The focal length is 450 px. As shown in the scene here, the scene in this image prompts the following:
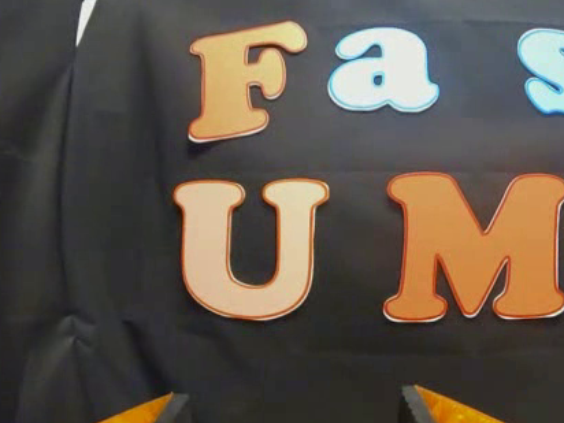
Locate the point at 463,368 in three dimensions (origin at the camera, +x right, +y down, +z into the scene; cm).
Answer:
(33.9, 33.8, 72.4)

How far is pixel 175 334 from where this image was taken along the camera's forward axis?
2.875 ft

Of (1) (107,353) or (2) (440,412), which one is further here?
(1) (107,353)

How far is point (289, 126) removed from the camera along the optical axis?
0.899m

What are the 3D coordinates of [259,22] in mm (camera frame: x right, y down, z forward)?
(-56, -523, 976)

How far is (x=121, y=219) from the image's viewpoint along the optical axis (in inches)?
37.37

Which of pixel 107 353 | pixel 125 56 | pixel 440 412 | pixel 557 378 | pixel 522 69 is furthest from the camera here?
pixel 125 56

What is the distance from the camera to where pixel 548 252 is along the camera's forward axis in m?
0.717

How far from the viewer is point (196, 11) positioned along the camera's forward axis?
1.036 metres

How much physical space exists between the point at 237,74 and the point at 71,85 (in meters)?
0.457

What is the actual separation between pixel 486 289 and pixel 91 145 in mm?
942

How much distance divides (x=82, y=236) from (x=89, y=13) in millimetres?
750

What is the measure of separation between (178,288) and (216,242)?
0.459ft

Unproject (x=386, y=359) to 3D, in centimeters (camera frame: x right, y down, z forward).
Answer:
(19.5, 31.6, 76.1)

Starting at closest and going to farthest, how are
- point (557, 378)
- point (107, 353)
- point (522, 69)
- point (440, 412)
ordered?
point (440, 412) → point (557, 378) → point (522, 69) → point (107, 353)

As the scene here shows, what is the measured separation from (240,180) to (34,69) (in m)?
0.568

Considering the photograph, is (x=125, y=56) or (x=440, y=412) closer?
(x=440, y=412)

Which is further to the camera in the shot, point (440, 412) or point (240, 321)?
point (240, 321)

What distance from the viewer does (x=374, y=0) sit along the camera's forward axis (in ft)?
2.990

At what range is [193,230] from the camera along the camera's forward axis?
0.908 metres

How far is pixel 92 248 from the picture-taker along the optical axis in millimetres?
934

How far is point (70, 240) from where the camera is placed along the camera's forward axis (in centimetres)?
93.3

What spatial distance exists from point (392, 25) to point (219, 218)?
0.622 m
